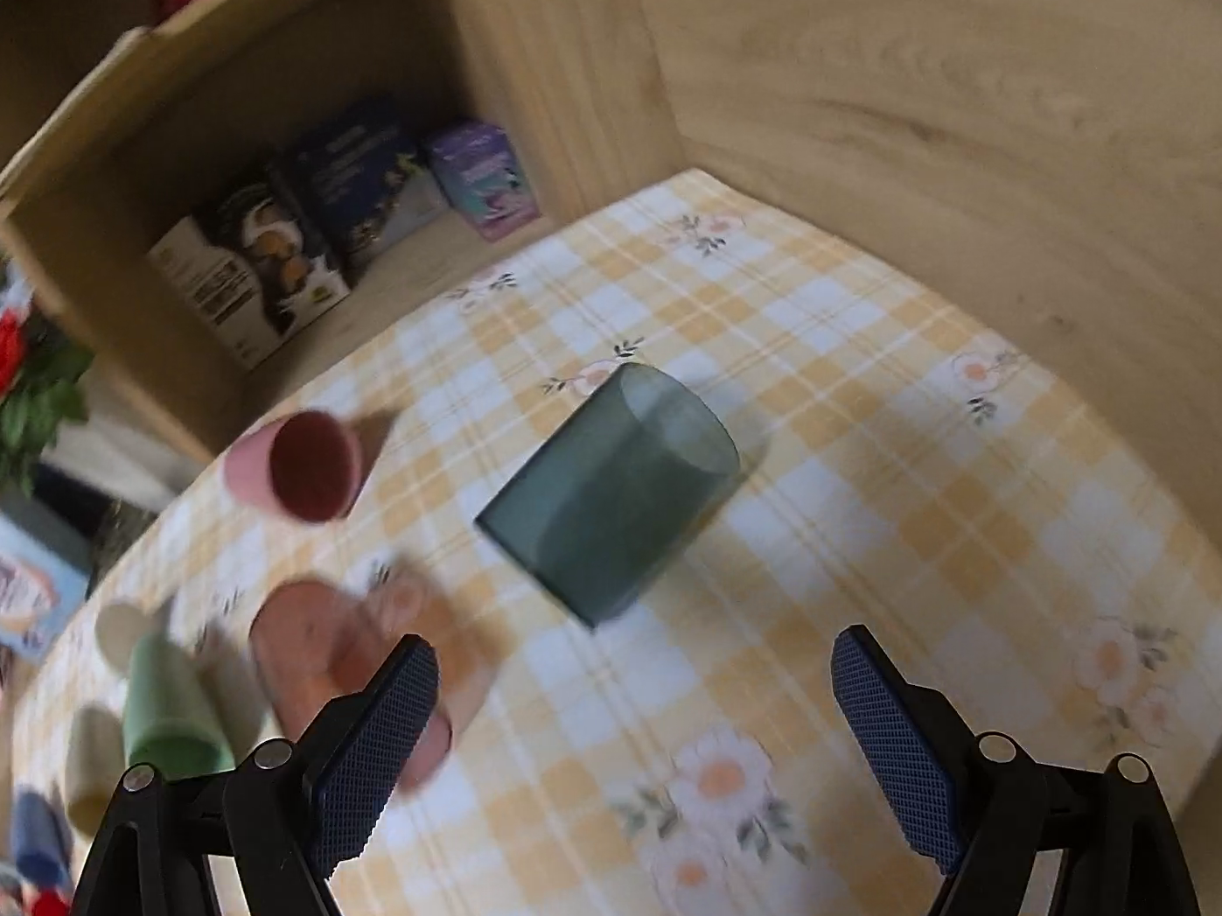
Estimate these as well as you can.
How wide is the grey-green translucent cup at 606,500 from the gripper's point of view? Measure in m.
0.090 m

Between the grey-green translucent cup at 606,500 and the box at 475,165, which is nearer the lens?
the grey-green translucent cup

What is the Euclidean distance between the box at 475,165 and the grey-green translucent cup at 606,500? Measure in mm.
440 mm

